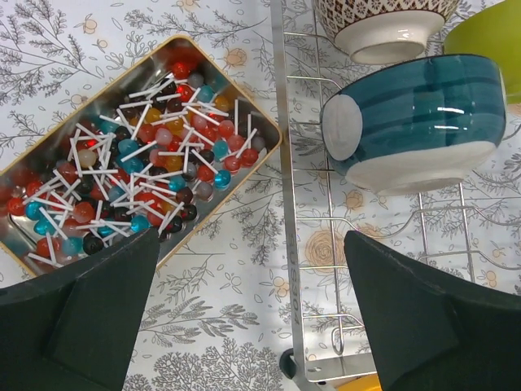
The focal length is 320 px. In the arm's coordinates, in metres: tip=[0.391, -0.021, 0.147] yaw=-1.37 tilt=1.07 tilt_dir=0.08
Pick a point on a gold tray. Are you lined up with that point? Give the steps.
Gold tray: pixel (19, 236)
Going straight down, the gripper lands at: (221, 245)
Gap right in the picture: about -0.151 m
Gap up in the picture: about 0.005 m
Picture right, in the arm's axes = (cos(yaw), sin(yaw)) = (cos(-1.37), sin(-1.37)) = (0.199, -0.980)
Picture up, in the arm's axes = (-sin(yaw), cos(yaw)) = (0.980, 0.199)
Move = gap right * picture right + gap up * picture up = -0.151 * (0.199, -0.980) + 0.005 * (0.980, 0.199) = (-0.025, 0.149) m
Target = tip + move = (0.391, -0.021) + (-0.025, 0.149) = (0.366, 0.128) m
Distance to move = sqrt((-0.025)^2 + 0.149^2) = 0.151 m
Lined up (within 0.02 m)? 0.151 >= 0.02, so no
